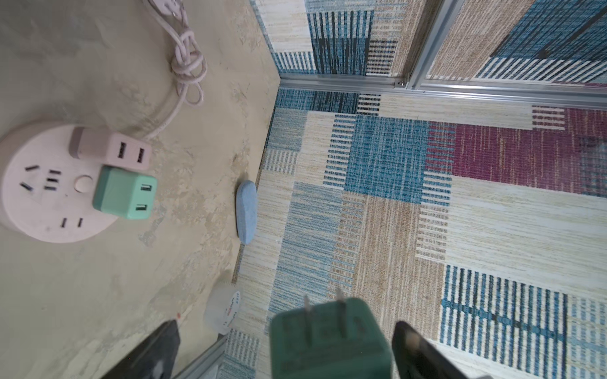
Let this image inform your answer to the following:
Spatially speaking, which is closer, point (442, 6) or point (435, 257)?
point (442, 6)

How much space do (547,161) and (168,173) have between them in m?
0.790

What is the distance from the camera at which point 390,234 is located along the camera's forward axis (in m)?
0.594

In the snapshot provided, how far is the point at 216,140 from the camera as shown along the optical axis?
0.421m

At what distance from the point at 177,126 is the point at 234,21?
0.233 meters

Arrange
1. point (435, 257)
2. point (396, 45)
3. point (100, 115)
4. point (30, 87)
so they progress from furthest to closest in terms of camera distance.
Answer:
point (435, 257), point (396, 45), point (100, 115), point (30, 87)

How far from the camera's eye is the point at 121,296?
0.924 feet

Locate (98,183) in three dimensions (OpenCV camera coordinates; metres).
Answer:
(-0.196, -0.005, 0.200)

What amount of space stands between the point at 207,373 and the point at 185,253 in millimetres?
348

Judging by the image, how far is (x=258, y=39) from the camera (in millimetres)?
507

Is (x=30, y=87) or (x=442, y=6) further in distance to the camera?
(x=442, y=6)

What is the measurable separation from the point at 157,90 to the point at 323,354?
328mm

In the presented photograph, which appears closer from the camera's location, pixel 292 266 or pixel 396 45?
pixel 396 45

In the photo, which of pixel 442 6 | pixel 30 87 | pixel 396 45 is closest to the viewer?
pixel 30 87

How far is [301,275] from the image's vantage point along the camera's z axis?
618 mm

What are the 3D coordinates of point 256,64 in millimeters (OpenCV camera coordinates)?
(-113, -280, 515)

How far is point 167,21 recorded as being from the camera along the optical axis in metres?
0.255

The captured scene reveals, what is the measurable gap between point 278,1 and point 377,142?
0.403 meters

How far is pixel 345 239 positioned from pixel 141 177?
0.505 metres

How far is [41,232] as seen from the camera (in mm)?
168

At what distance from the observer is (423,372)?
3.43 inches

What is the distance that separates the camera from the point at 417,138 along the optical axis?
619mm

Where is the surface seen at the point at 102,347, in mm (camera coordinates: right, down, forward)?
(-251, 184, 269)
